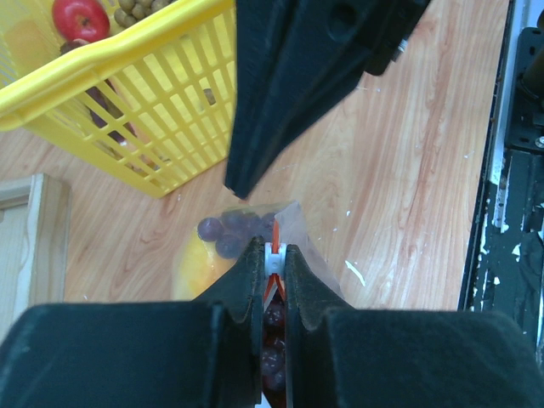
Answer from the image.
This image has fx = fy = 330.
The nearer to the camera, of point 393,103 and point 37,250, is point 37,250.
The range from the camera to point 331,144 is 17.2 inches.
Between point 240,104 and point 55,218, the one more in the foreground is point 240,104.
In the depth comparison of point 402,69 and point 127,74, the closer one is point 127,74.
The distance of point 127,74 from point 37,250 is about 10.0 inches.
